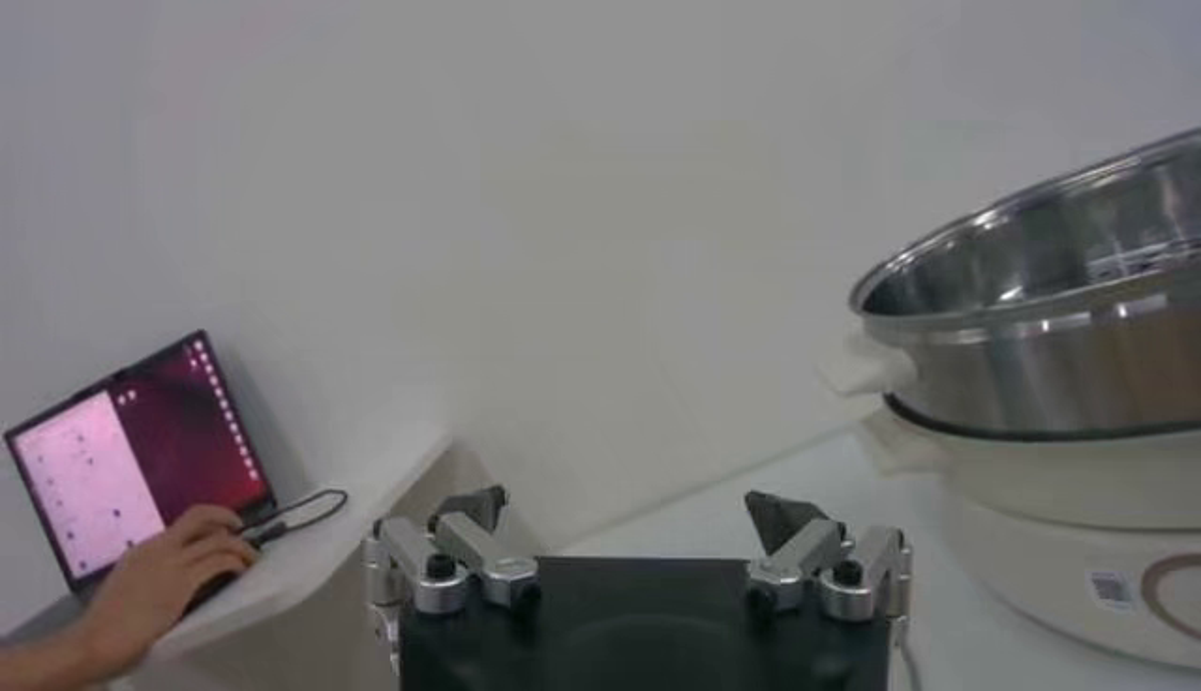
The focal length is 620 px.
Prompt: I need the width of the handle at (x=866, y=365).
[A] 102 mm
[B] 29 mm
[C] 45 mm
[D] 67 mm
Response: [C] 45 mm

Prompt: In this picture, how far from the camera is the handle at (x=866, y=365)?
[A] 381 mm
[B] 193 mm
Response: [A] 381 mm

